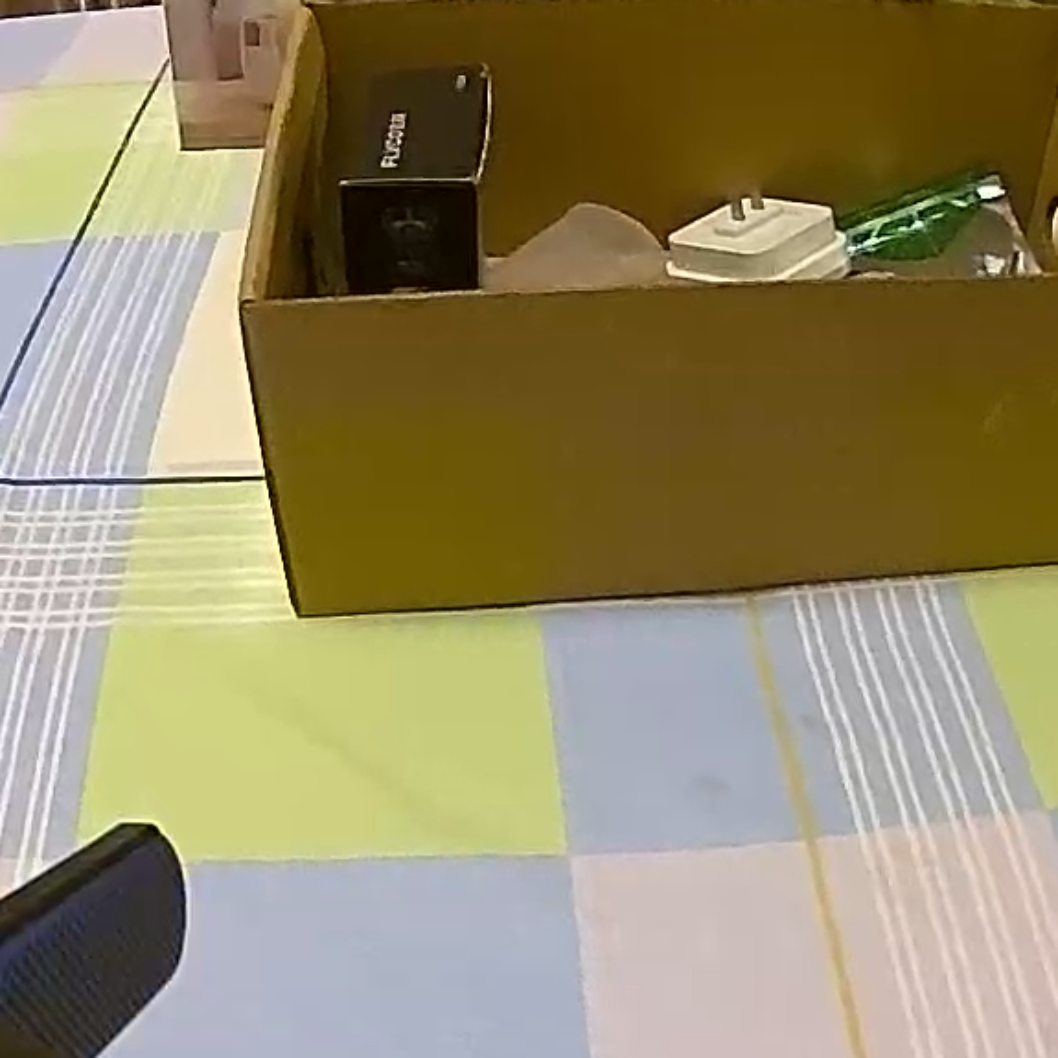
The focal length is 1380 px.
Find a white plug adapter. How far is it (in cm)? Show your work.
Location: (753, 243)
Opposite edges: (668, 239), (847, 239)
Size in pixels = 847 - 668 = 179 px
Actual size ≈ 7.5 cm
Distance from the camera = focal length · actual size / size in pixels = 1380 · 7.5 / 179 = 57.8 cm
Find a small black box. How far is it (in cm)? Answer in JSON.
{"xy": [409, 179], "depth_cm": 41.5}
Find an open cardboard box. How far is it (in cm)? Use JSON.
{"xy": [768, 446], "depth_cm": 42.1}
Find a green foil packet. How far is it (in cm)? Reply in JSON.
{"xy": [924, 207], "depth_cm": 60.0}
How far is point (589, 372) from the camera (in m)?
0.391
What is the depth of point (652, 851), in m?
0.389
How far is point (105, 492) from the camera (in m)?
0.489
